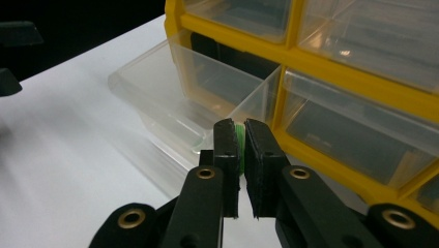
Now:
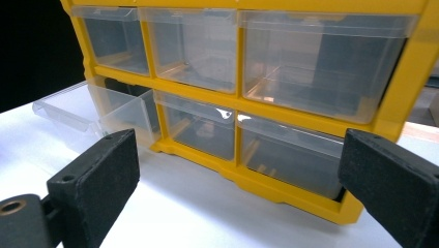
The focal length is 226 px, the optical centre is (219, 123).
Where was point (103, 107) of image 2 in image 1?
[190, 78]
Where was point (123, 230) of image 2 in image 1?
out of view
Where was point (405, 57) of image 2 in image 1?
out of view
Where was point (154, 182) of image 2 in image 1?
hidden
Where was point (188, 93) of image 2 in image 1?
[365, 88]
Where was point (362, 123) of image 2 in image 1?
out of view
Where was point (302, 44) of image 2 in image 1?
out of view
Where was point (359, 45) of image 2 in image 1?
out of view
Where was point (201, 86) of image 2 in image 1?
[399, 80]
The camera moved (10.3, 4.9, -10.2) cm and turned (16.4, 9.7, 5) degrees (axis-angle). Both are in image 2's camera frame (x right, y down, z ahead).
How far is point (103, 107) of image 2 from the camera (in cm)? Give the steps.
Match in image 1: (190, 78)
Lens distortion: small
Corrected for the turn = (190, 78) rotated by (-16.4, -9.7, -5) degrees = (149, 147)
Parallax in x = 149 - 103 = 46 px
Pixels from centre = 149 - 219 = -70 px
Depth = (focal length * move right - pixels from centre * move ahead) / parallax = (226 * 10.3 - (-70) * (-10.2)) / 46 = (2327.8 - 714) / 46 = 1613.8 / 46 = 35.1 cm
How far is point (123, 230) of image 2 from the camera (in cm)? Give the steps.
Match in image 1: out of view, so can't triangulate
Depth by eye: about 24.1 cm
